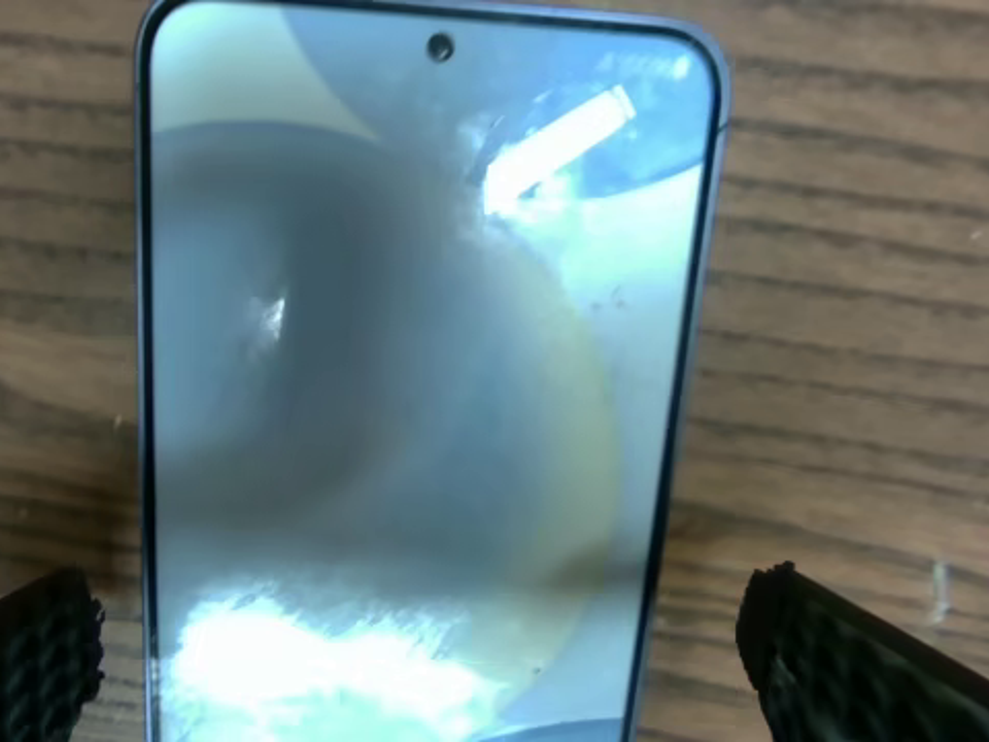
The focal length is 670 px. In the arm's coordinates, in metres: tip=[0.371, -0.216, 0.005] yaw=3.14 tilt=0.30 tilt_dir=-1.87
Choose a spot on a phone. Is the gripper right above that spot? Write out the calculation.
Phone: pixel (427, 178)
Spot straight below the gripper: (396, 579)
Error right in the image ≈ 0.004 m
Error up in the image ≈ 0.059 m
Image right, in the arm's axes = (cos(yaw), sin(yaw)) = (cos(3.14), sin(3.14)) = (-1.000, 0.002)
Image up, in the arm's axes = (-sin(yaw), cos(yaw)) = (-0.002, -1.000)
Move = error right × image right + error up × image up = 0.004 × (-1.000, 0.002) + 0.059 × (-0.002, -1.000) = (-0.004, -0.059) m
Target = tip + move = (0.371, -0.216) + (-0.004, -0.059) = (0.367, -0.275) m
Length of the move = √((-0.004)² + (-0.059)²) = 0.059 m
Lined up (within 0.02 m)? 0.059 ≥ 0.02, so no
